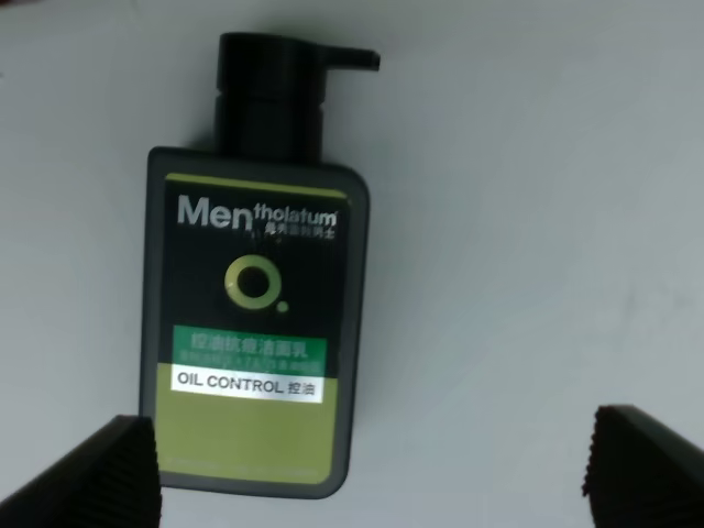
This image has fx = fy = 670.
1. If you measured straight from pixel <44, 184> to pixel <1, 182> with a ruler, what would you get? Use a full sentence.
The distance separating pixel <44, 184> and pixel <1, 182> is roughly 1.4 centimeters.
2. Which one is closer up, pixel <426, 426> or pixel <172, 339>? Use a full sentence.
Of pixel <426, 426> and pixel <172, 339>, the one in front from the camera's view is pixel <172, 339>.
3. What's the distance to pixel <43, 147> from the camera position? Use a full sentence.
From the lens, pixel <43, 147> is about 21.9 centimeters away.
